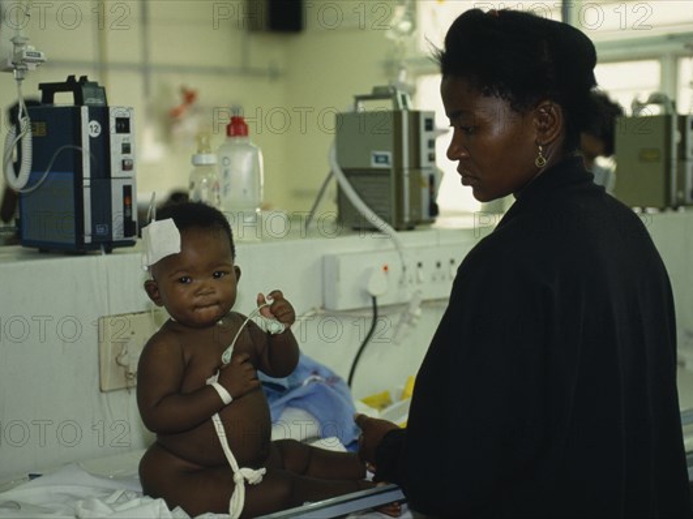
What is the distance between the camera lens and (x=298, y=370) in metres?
1.64

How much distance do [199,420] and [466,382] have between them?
0.39m

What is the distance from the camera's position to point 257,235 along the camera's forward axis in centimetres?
180

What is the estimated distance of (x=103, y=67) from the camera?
16.4ft

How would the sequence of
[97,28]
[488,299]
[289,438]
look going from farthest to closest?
[97,28]
[289,438]
[488,299]

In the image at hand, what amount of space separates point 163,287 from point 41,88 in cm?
51

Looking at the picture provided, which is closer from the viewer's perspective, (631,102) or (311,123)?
(631,102)

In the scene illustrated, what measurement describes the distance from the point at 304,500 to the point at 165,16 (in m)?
4.51

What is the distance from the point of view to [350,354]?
74.4 inches

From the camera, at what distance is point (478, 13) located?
1101 millimetres

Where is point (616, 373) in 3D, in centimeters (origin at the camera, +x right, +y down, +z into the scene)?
(31, 13, 105)

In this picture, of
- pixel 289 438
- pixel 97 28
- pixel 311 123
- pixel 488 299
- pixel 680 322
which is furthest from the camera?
pixel 311 123

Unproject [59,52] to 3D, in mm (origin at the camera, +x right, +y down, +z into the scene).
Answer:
(-1482, -1068, 4733)

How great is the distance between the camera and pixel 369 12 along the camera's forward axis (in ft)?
15.8

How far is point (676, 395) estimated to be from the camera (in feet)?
3.92

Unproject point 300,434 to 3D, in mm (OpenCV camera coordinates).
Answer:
(-77, 295, 1543)

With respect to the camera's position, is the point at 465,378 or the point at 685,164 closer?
the point at 465,378

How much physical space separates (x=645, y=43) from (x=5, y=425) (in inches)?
91.1

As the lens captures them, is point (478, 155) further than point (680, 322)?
No

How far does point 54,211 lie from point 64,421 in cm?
34

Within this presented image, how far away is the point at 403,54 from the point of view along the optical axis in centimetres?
285

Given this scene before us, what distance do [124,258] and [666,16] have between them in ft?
6.96

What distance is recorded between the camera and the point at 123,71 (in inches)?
200
